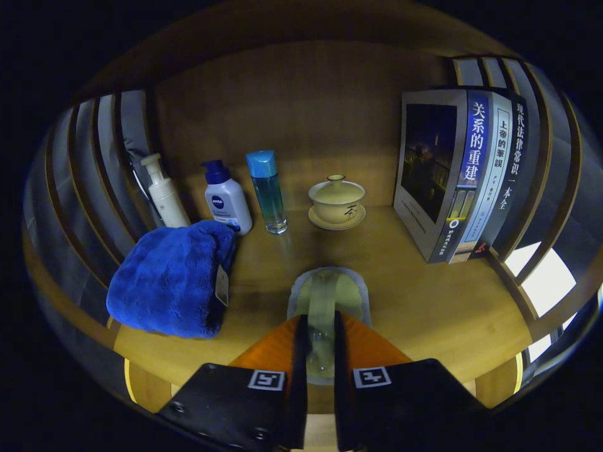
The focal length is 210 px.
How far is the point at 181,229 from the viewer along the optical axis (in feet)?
0.900

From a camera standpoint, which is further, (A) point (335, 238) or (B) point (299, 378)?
(A) point (335, 238)

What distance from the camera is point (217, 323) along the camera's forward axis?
0.599 feet

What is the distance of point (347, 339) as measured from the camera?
0.094m

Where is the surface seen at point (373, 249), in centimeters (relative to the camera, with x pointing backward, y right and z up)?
(-28.2, 10.3, -3.9)

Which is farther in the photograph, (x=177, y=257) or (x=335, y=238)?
(x=335, y=238)

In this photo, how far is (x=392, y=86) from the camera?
0.238 m

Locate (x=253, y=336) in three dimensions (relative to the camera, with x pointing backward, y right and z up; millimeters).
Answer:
(-182, -53, -131)

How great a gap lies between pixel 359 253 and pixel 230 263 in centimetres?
17.9

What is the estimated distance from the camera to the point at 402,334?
160 mm

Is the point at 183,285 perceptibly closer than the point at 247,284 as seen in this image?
Yes

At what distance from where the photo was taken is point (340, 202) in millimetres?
284

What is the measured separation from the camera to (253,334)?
18.3 cm

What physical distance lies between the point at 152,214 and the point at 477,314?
51.3 centimetres

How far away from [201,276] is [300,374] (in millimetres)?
158

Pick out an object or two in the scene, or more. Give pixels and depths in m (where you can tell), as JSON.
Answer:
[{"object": "clear bag", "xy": [326, 299]}, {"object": "countertop", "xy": [427, 295], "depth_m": 0.195}]

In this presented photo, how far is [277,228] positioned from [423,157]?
0.835 feet

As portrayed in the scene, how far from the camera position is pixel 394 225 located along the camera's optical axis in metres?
0.327
